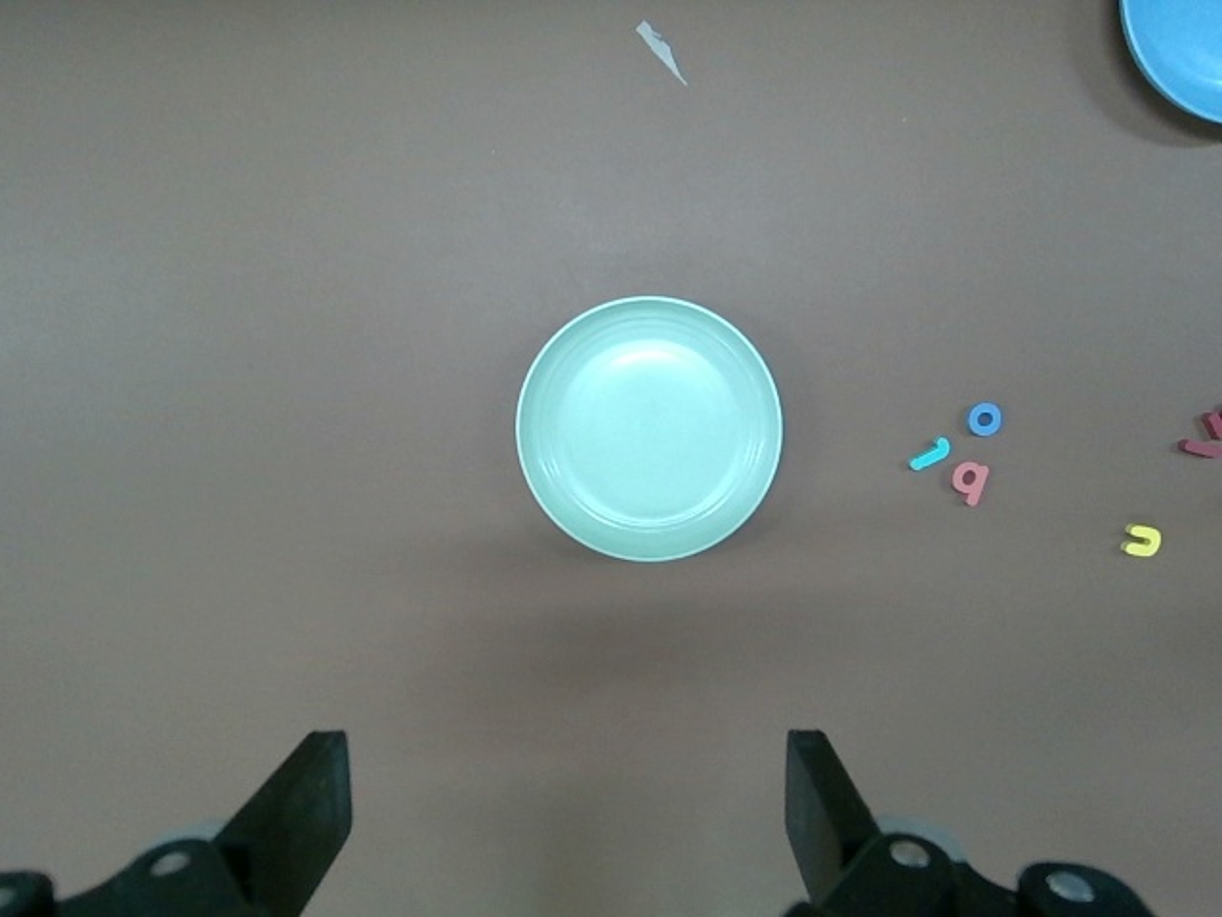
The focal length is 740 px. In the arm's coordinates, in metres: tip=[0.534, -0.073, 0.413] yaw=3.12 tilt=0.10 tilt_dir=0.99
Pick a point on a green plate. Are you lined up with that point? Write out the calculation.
Green plate: at (646, 405)
Spot straight below the gripper: (632, 455)
Gap right in the picture: about 0.011 m
Gap up in the picture: about 0.037 m
Picture right, in the arm's axes = (cos(yaw), sin(yaw)) = (cos(3.12), sin(3.12)) = (-1.000, 0.022)
Picture up, in the arm's axes = (-sin(yaw), cos(yaw)) = (-0.022, -1.000)
Move = gap right * picture right + gap up * picture up = 0.011 * (-1.000, 0.022) + 0.037 * (-0.022, -1.000) = (-0.012, -0.037) m
New position = tip + move = (0.534, -0.073) + (-0.012, -0.037) = (0.522, -0.110) m
Length of the move = sqrt((-0.012)^2 + (-0.037)^2) = 0.039 m
Lined up (within 0.02 m)? 0.039 >= 0.02, so no
